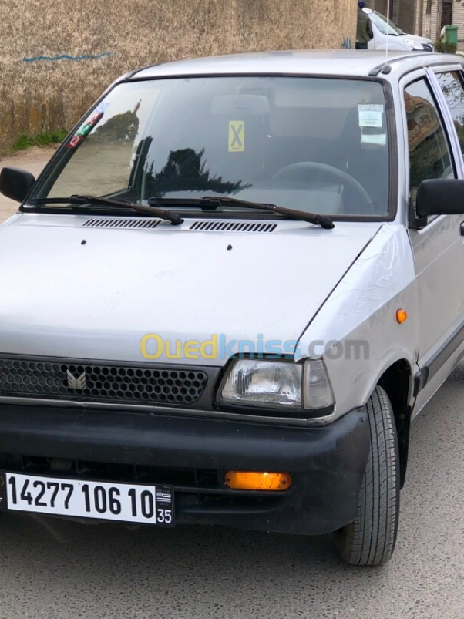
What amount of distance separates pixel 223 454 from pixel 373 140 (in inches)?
64.8

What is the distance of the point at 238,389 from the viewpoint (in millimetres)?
3054

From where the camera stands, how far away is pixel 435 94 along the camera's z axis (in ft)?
15.3

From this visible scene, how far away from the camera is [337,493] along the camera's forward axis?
3.08m

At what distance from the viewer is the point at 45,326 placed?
10.5ft

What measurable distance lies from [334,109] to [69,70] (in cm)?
958

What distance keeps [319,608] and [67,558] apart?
0.96 meters

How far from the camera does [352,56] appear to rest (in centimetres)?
471

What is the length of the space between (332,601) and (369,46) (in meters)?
18.8

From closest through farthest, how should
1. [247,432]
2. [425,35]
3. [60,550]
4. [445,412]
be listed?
[247,432] < [60,550] < [445,412] < [425,35]

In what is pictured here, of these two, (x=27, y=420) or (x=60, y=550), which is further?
(x=60, y=550)

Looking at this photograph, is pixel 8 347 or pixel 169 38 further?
pixel 169 38

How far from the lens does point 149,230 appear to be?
12.6 feet

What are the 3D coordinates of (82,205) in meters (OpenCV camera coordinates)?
(-0.61, -0.42, 4.20)

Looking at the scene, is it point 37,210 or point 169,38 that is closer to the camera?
point 37,210

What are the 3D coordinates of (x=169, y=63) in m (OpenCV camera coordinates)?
(-0.30, -1.18, 4.94)

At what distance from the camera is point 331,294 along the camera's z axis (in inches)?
128

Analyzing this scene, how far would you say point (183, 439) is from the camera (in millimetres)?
3035

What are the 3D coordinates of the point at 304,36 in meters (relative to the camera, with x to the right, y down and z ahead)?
(1.21, -4.56, 17.22)

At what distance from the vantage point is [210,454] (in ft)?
9.86

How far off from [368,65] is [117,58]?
994 centimetres

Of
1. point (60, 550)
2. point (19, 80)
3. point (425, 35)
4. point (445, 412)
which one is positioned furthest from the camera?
point (425, 35)

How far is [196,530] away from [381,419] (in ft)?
3.09
